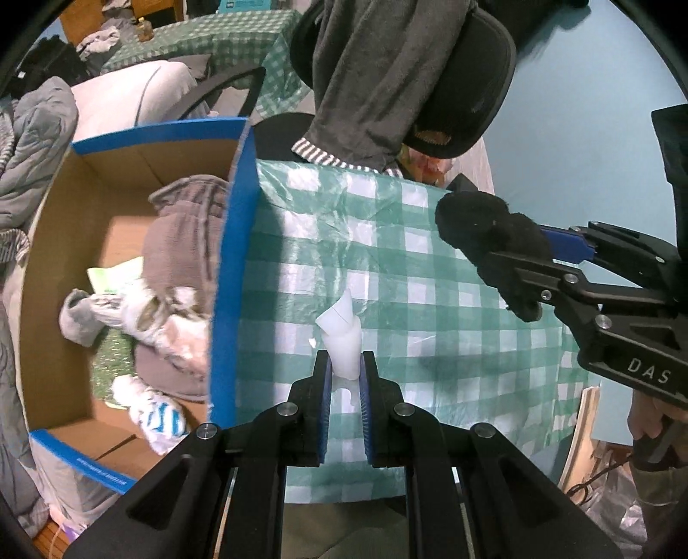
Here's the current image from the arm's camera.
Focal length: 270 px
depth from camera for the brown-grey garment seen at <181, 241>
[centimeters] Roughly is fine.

Approximately 19 cm.

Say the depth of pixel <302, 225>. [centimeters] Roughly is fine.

Approximately 27 cm.

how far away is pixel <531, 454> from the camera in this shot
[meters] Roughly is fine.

Approximately 0.28 m.

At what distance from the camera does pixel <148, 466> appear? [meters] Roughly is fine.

Approximately 0.15 m.

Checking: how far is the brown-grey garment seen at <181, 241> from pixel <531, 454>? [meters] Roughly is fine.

Approximately 0.54 m.

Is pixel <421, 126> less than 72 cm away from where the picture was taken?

Yes.

